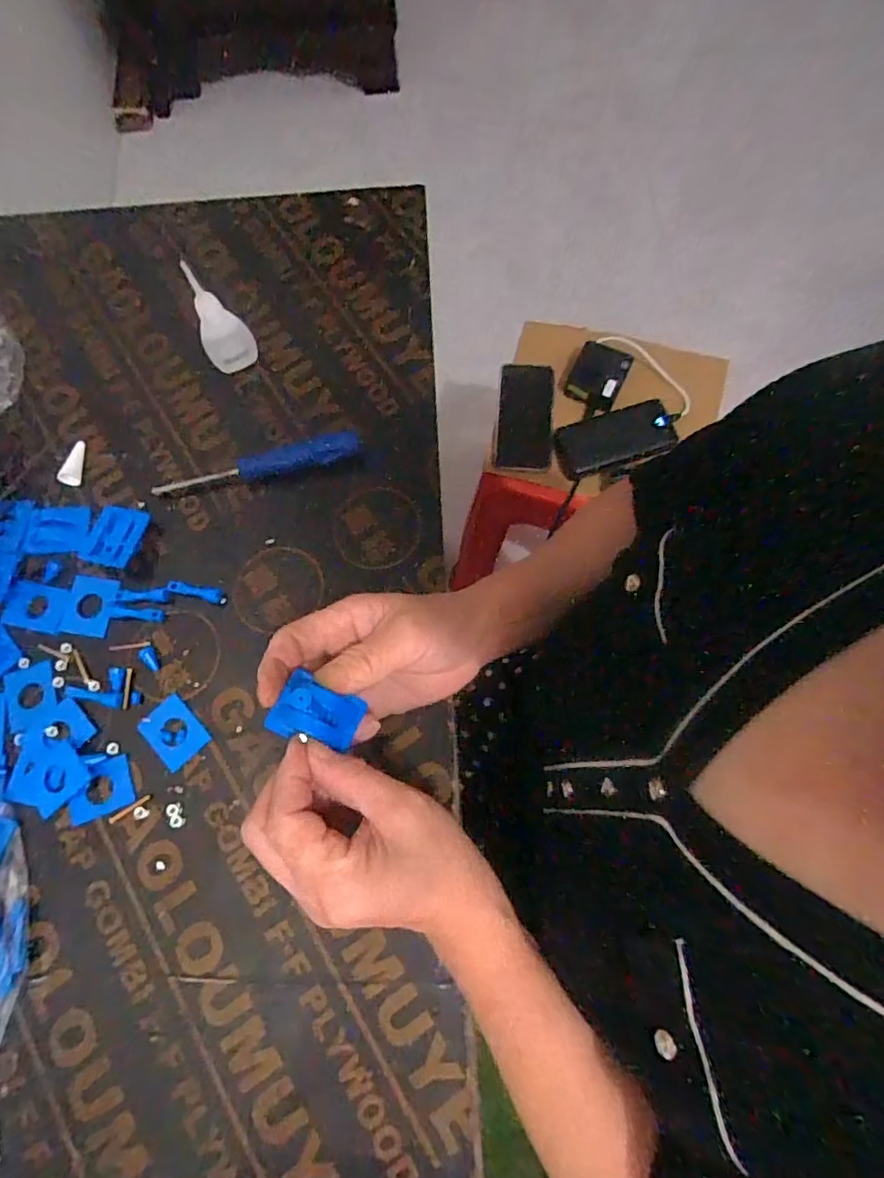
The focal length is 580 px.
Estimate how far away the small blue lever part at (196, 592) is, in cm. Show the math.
Edges: (165, 586), (227, 600)
Actual span across the line of sight ≈ 4.4 cm
Apparent span = √((227 − 165)² + (600 − 586)²) = 64 px
Depth = focal length × actual span / apparent span = 580 × 4.4 / 64 = 39.9 cm
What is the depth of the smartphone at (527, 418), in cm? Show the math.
Edges: (527, 364), (520, 472)
Actual span across the line of sight ≈ 15.0 cm
Apparent span = √((527 − 520)² + (472 − 364)²) = 108 px
Depth = focal length × actual span / apparent span = 580 × 15.0 / 108 = 80.6 cm
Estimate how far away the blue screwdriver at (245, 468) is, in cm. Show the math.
Edges: (152, 496), (361, 440)
Actual span across the line of sight ≈ 15.8 cm
Apparent span = √((361 − 152)² + (496 − 440)²) = 216 px
Depth = focal length × actual span / apparent span = 580 × 15.8 / 216 = 42.4 cm
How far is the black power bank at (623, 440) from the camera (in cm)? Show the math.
Edges: (556, 460), (674, 424)
Actual span across the line of sight ≈ 16.8 cm
Apparent span = √((674 − 556)² + (460 − 424)²) = 123 px
Depth = focal length × actual span / apparent span = 580 × 16.8 / 123 = 79.2 cm
